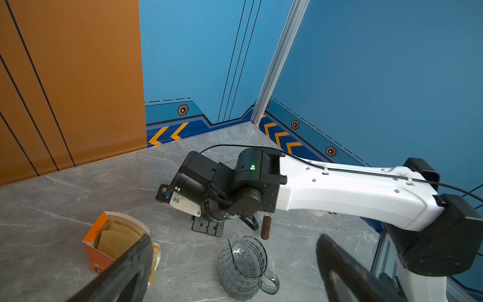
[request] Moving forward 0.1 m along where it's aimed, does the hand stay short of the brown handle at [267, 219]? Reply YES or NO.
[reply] YES.
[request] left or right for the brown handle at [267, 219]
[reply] Right.
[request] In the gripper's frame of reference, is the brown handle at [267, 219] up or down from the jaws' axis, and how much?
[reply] 0.262 m down.
